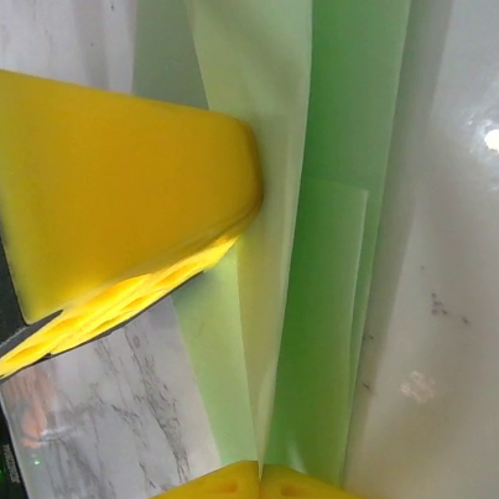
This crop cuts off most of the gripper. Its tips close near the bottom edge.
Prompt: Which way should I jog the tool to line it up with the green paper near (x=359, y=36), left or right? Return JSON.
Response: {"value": "right"}

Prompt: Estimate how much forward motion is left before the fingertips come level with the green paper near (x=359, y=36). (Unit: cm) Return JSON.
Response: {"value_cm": 1}

